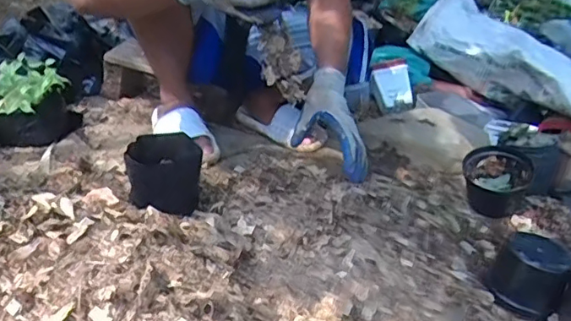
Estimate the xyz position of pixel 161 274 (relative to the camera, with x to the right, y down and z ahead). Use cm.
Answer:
(-14.6, 13.5, 64.0)

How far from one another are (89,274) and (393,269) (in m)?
0.52

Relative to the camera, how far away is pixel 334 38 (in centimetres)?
104.9

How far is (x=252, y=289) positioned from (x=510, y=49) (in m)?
1.11

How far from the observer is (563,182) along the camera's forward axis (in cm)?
120.8

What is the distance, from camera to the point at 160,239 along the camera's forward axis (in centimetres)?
70.9

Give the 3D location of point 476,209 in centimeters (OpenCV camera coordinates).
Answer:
(41.8, 10.6, 118.1)

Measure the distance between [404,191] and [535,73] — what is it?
62.5cm

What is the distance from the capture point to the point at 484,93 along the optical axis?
1757 mm

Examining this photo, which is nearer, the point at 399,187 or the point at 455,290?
the point at 455,290

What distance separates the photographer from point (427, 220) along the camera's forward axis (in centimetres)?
114.9

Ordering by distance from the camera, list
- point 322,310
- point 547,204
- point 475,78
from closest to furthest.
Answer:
1. point 322,310
2. point 547,204
3. point 475,78

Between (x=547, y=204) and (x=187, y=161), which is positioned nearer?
(x=187, y=161)

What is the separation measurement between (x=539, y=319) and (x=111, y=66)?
1.23 metres

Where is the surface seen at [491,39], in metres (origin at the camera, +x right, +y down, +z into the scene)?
(0.602, -0.355, 1.584)

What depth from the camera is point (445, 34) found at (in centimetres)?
163.3

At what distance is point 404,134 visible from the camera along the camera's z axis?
1.35 metres

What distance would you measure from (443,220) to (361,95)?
550mm

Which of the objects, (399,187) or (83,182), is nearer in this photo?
(83,182)

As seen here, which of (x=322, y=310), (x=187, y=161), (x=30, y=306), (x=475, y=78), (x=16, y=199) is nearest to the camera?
(x=30, y=306)

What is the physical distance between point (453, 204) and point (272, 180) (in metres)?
0.41

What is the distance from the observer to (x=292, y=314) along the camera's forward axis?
744mm

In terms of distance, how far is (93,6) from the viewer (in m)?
0.91
